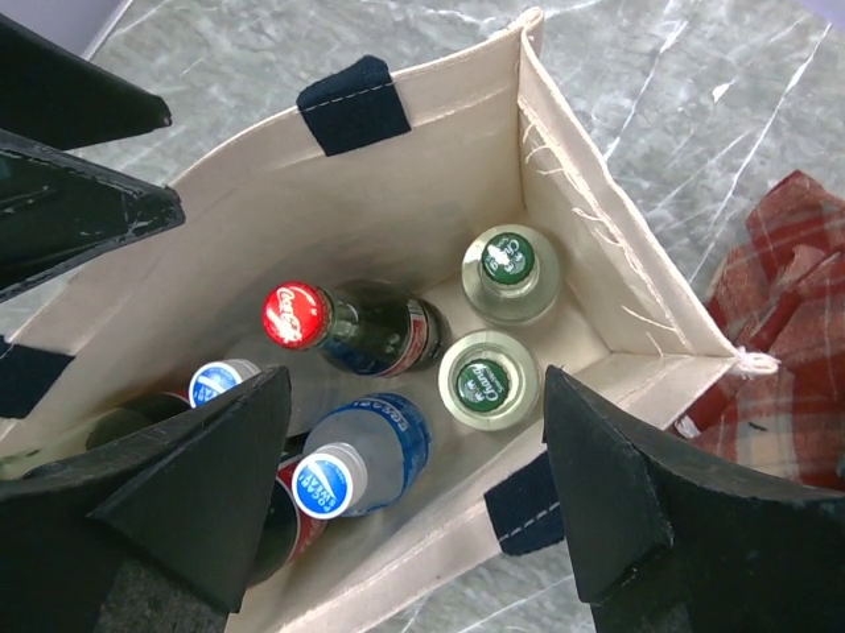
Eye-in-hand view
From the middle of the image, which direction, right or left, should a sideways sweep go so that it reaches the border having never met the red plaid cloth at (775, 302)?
Left
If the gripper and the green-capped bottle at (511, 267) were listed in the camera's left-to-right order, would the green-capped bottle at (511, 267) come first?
No
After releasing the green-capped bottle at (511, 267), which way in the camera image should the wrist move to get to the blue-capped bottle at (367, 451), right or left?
Left
